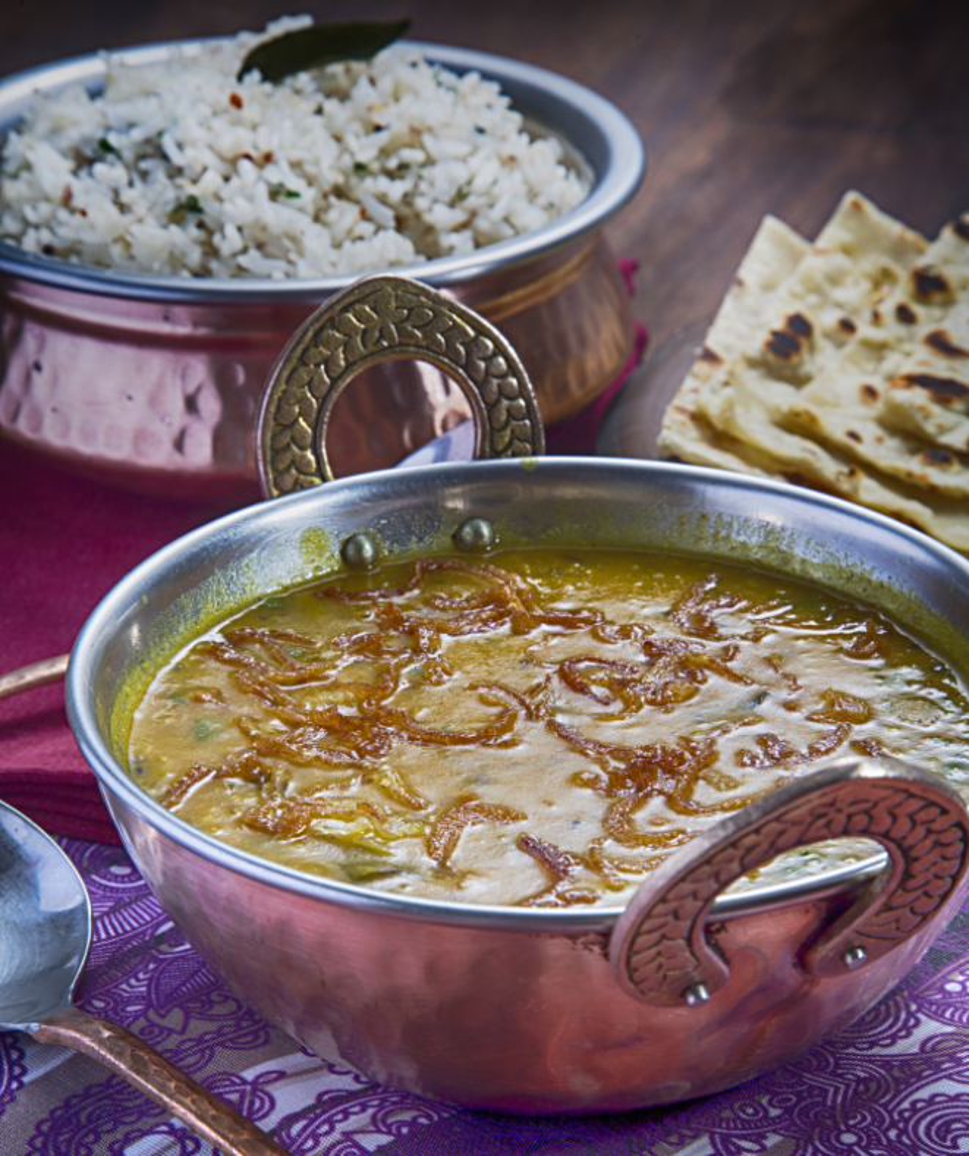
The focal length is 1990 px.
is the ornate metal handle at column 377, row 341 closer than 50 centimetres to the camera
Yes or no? Yes
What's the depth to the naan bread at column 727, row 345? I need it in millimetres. 483 millimetres
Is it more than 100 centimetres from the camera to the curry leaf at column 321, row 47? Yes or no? No
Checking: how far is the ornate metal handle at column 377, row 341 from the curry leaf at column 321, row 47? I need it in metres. 0.142 metres
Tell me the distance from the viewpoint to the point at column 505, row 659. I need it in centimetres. 34.5 centimetres
